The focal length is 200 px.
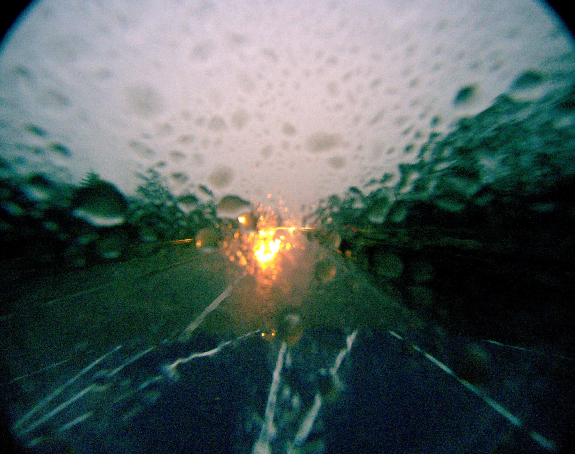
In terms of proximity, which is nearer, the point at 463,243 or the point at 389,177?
the point at 463,243

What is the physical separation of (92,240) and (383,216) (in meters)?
68.2

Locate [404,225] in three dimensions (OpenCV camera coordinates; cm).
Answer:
(3039, -96, 5271)

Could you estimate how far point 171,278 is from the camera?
711cm

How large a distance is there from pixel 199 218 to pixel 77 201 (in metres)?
20.8

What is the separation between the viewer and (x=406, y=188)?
1936 inches

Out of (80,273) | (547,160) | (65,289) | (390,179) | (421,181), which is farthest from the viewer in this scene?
(390,179)

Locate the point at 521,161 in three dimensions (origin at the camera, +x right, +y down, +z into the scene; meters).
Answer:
(39.05, -11.42, 33.89)

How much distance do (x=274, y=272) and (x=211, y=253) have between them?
8.28 m

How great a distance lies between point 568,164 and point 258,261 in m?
36.1

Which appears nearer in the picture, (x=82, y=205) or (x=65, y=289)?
(x=65, y=289)

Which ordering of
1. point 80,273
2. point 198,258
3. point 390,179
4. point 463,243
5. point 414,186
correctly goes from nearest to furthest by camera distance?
1. point 463,243
2. point 80,273
3. point 198,258
4. point 414,186
5. point 390,179

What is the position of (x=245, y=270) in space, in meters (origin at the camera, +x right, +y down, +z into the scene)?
(-1.72, 1.64, 8.03)

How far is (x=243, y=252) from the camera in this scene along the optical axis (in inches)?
554

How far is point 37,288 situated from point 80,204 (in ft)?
82.7

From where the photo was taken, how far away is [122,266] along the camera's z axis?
9.94 metres

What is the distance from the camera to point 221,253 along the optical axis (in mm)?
13646

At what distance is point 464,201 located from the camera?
36886 mm

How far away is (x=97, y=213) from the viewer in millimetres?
26335

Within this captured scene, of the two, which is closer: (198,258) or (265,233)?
(198,258)

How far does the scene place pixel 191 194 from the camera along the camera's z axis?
5904 cm

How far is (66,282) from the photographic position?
7.08 metres

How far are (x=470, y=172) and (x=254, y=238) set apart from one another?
1518 inches
